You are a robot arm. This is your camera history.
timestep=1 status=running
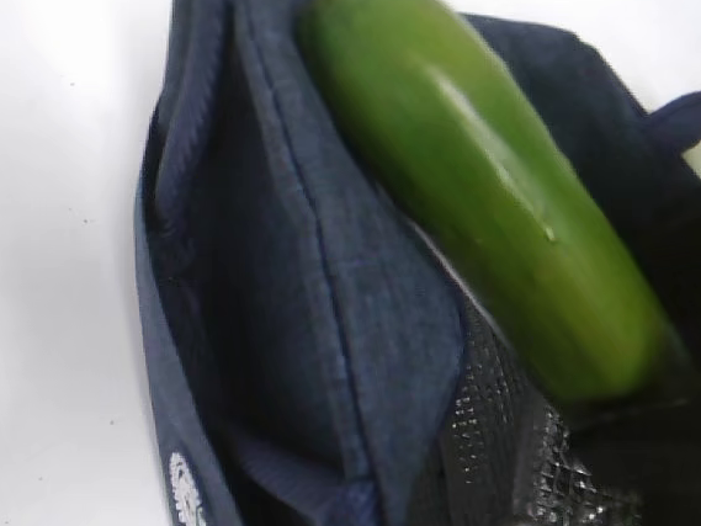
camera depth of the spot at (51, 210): 17 centimeters.
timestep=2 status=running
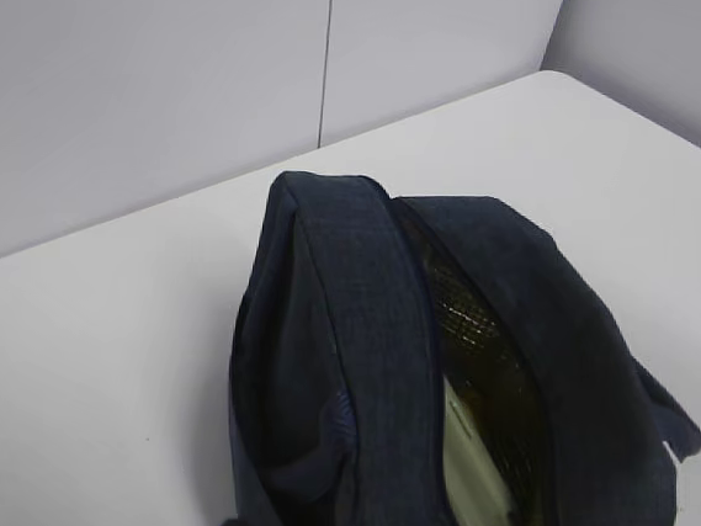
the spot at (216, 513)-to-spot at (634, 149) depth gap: 25 centimeters.
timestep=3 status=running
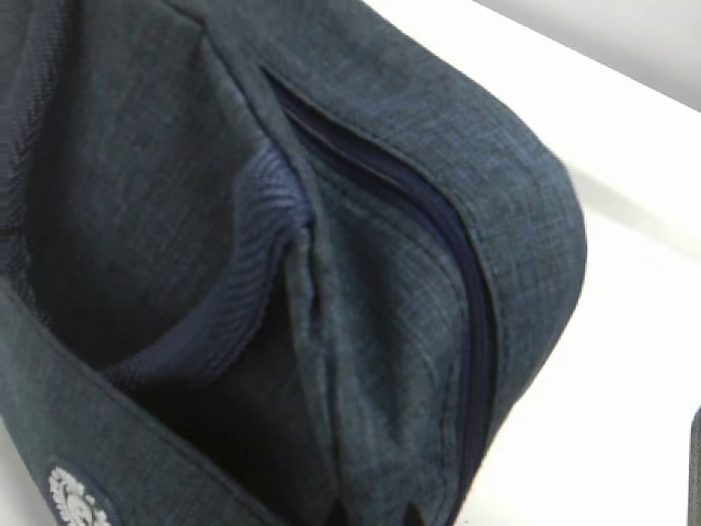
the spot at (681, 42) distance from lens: 40 centimeters.
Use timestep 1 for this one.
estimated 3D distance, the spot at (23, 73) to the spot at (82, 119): 2 centimeters.
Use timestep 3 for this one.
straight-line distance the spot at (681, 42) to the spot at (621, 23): 5 centimeters.
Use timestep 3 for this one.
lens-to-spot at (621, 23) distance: 42 centimeters.
